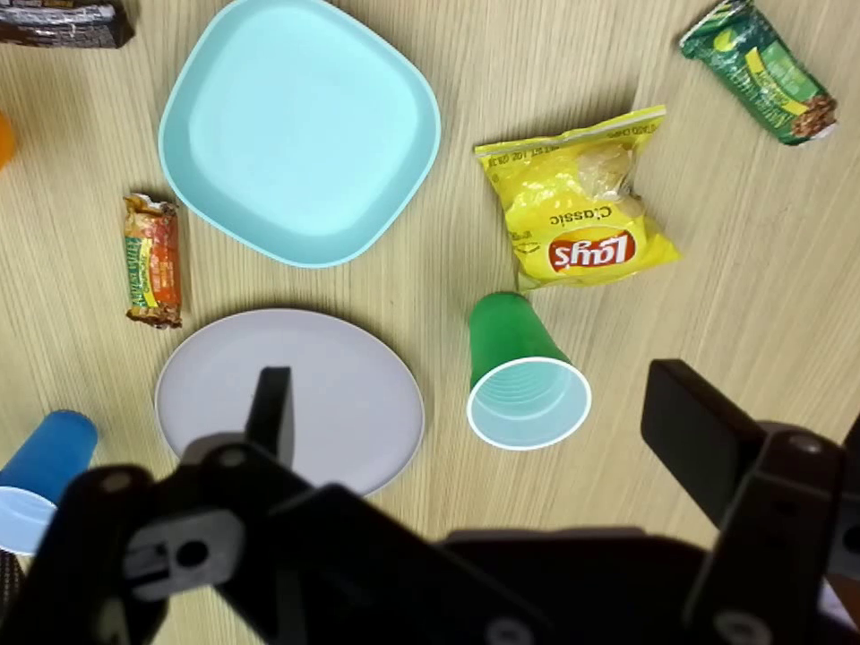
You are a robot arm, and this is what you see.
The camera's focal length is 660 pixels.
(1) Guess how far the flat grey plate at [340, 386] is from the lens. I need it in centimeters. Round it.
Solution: The depth is 63 cm.
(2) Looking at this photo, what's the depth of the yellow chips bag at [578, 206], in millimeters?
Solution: I'd say 478 mm.
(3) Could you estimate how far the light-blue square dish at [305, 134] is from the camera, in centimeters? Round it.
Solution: It's roughly 50 cm from the lens.
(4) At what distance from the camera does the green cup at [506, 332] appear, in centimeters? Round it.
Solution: Its depth is about 52 cm.
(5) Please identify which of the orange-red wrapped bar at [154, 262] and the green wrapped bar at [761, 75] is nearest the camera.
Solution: The green wrapped bar is closest.
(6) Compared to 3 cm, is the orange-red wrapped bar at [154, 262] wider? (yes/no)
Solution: Yes.
